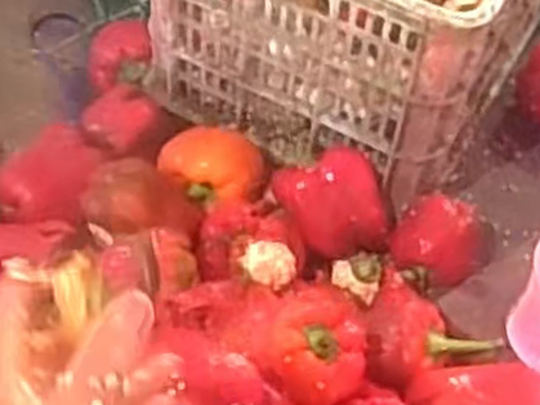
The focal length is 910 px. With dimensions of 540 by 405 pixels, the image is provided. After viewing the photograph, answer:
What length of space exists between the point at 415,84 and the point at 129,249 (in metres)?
0.295

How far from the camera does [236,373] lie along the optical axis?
24.45 inches

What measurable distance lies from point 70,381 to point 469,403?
39.8 centimetres

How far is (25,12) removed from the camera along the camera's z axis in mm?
1167

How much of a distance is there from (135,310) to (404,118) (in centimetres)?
54.8

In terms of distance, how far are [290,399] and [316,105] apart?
345 millimetres

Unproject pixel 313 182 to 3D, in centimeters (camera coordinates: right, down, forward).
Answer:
(4.2, -1.9, 86.1)

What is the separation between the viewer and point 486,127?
1015 mm

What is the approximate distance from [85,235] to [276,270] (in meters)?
0.207

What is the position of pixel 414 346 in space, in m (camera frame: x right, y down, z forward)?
(0.114, 0.112, 0.710)

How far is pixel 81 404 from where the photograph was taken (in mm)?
315

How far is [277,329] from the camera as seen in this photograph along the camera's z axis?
672 millimetres

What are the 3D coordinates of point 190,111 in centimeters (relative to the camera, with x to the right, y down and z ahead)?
(-8.6, -9.9, 98.7)

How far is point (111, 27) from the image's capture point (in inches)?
41.70

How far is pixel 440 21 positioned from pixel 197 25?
0.272m

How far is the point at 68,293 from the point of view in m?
0.399

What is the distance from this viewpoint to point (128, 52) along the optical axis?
1036 millimetres

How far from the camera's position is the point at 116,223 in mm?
852
